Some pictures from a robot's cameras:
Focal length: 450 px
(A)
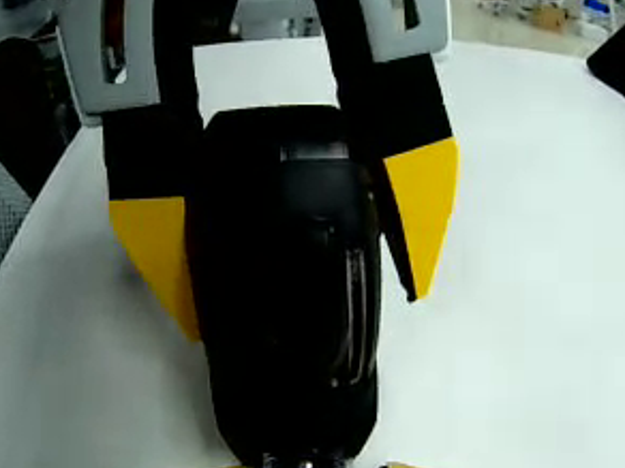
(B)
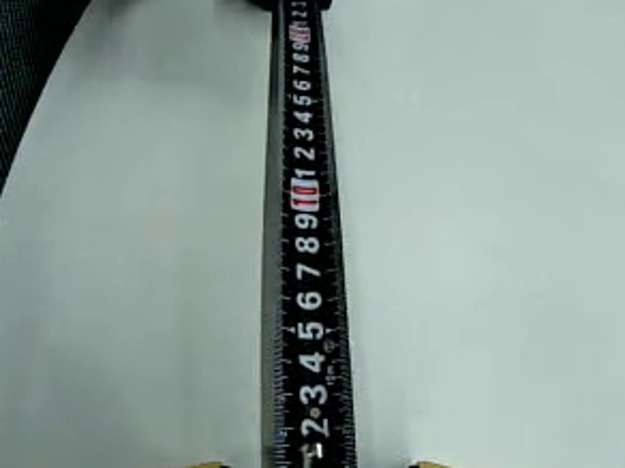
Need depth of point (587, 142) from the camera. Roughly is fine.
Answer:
Approx. 20 cm.
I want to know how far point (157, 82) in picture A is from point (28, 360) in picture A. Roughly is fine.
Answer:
Approx. 13 cm.
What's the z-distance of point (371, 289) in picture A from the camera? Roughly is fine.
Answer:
Approx. 10 cm.
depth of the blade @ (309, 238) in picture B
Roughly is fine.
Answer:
Approx. 15 cm.
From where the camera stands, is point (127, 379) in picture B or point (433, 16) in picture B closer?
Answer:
Point (127, 379) in picture B.
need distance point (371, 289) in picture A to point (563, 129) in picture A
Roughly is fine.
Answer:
Approx. 29 cm.
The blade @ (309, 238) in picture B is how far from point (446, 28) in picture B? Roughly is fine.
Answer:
Approx. 17 cm.
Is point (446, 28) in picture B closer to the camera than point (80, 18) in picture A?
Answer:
No.
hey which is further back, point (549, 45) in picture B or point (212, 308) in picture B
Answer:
Point (549, 45) in picture B.
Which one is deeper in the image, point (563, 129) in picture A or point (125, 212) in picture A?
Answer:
Point (563, 129) in picture A.
